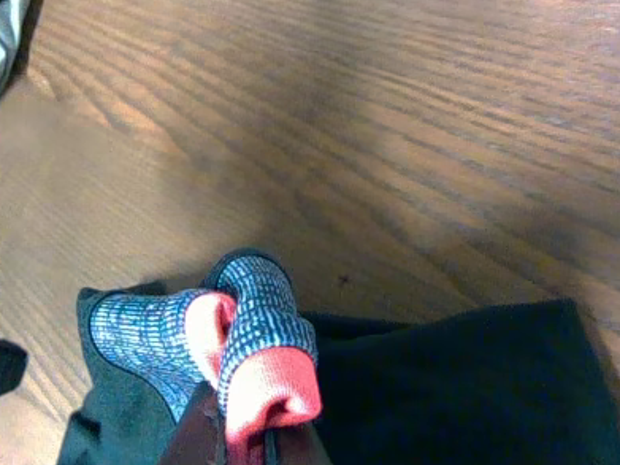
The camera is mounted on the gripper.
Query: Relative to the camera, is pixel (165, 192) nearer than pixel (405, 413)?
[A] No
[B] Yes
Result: A
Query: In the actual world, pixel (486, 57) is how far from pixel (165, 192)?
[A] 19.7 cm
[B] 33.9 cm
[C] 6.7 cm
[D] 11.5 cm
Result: A
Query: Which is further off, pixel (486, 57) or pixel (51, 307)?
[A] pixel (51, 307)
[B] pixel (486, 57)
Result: A
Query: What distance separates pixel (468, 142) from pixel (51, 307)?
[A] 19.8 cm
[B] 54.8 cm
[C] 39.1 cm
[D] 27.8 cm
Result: D
